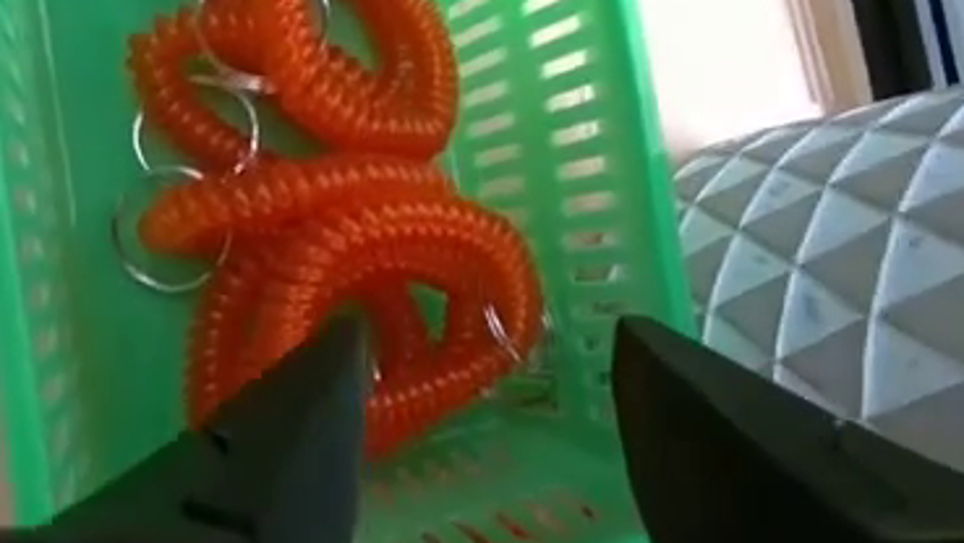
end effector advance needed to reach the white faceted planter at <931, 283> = 0.9 in
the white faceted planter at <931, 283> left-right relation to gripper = right
